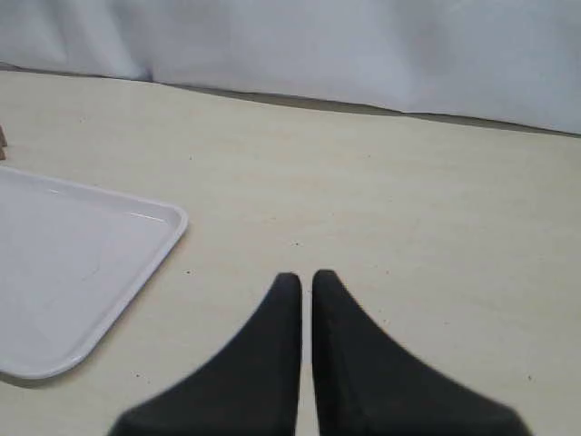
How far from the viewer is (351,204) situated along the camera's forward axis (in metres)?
0.476

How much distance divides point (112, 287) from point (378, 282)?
220 mm

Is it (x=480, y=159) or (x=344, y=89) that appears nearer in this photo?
(x=480, y=159)

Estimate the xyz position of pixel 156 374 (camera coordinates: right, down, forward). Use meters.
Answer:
(-0.089, 0.117, 0.302)

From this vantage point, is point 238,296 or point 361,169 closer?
point 238,296

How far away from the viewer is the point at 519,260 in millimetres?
417

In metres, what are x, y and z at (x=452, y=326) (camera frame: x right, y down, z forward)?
(0.126, 0.098, 0.348)

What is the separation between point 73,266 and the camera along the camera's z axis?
14.88 inches

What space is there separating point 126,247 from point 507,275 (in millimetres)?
339

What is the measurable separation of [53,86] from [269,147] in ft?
1.165

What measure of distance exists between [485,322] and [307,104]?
1.415 ft

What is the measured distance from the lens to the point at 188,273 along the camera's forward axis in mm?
380

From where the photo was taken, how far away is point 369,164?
0.546 metres

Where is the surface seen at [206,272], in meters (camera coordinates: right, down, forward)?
(-0.071, 0.062, 0.382)

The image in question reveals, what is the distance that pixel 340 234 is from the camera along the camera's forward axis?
0.432m

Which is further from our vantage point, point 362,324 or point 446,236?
point 446,236

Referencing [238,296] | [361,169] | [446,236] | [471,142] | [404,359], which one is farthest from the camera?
[471,142]

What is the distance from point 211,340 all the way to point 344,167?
0.926 ft

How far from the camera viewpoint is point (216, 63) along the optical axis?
2.143 feet

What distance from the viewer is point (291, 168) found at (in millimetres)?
529

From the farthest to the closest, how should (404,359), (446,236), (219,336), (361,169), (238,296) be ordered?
1. (361,169)
2. (446,236)
3. (238,296)
4. (219,336)
5. (404,359)

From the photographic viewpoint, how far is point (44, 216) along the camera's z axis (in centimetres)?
42.5

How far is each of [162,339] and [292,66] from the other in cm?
43.5
